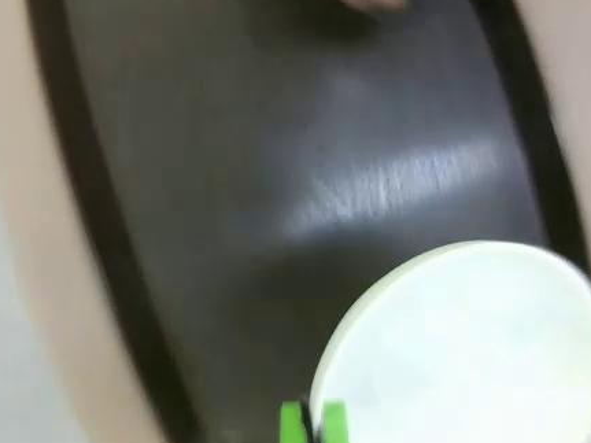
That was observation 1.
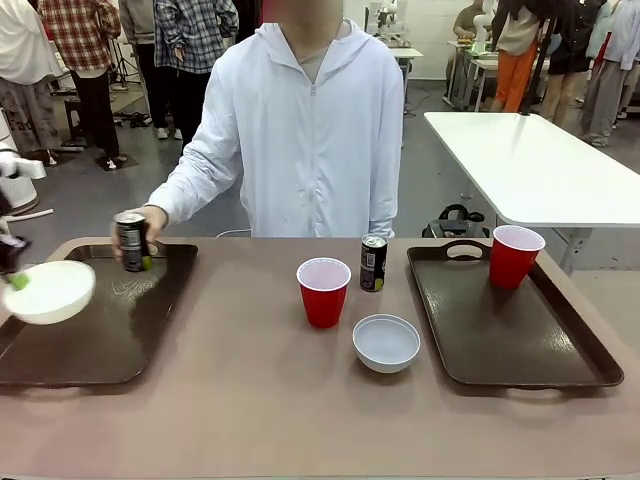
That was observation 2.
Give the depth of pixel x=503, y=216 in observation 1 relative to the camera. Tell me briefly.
Roughly 29.9 cm from the viewpoint.
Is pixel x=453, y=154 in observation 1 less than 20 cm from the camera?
no
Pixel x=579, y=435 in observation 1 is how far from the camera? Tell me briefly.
It's 15.1 cm away.
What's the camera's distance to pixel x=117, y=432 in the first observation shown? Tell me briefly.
About 29.8 cm.
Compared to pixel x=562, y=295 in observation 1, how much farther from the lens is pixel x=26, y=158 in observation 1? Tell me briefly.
Depth difference is 13.4 cm.
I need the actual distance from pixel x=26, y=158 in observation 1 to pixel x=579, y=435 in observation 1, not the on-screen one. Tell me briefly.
About 32.7 cm, straight-line.
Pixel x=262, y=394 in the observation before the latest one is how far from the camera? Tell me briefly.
It's roughly 30.0 cm from the lens.
